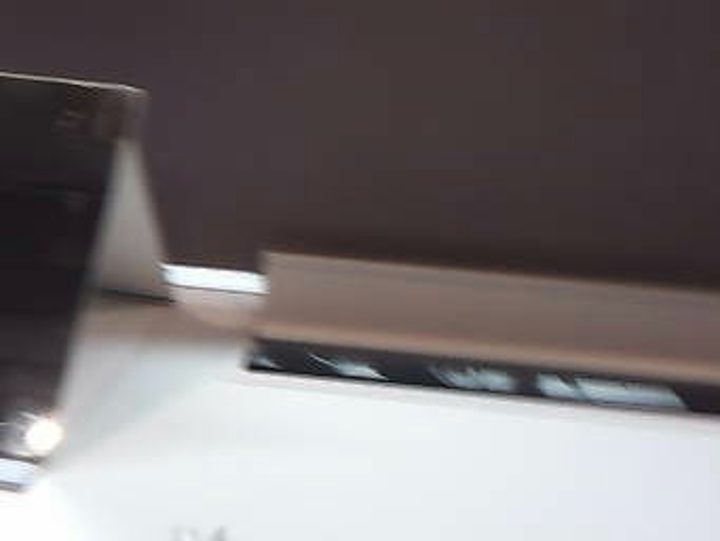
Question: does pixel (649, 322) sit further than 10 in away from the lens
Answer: yes

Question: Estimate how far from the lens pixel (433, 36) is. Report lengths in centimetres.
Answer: 68.7 cm

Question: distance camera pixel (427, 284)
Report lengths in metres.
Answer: 0.737 m

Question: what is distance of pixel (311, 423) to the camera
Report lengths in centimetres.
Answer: 60.7 cm

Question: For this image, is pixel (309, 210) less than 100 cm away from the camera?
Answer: yes

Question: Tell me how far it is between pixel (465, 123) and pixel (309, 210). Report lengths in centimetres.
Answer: 13.7 cm

